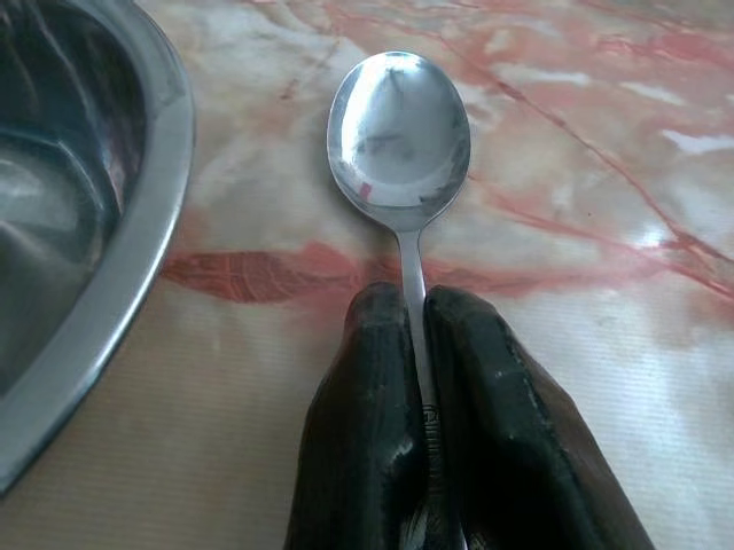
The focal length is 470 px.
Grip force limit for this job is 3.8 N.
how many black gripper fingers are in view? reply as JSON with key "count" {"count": 2}
Find the depth of the point at (268, 139). I need it in centimetres. about 14 cm
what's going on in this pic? Two black gripper fingers are around the handle of a shiny metal spoon on a pinkish marble-patterned surface, with part of a metal container at the left.
Which one is closer to the lens, the point at (601, 390) or the steel spoon seen at (399, 132), in this image? the point at (601, 390)
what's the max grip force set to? 3.8 N
Check whether the point at (602, 54) lies at a greater depth than the point at (228, 345). (yes/no) yes
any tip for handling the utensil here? Hold it firmly by the thin handle so the smooth metal doesn't twist or slip.
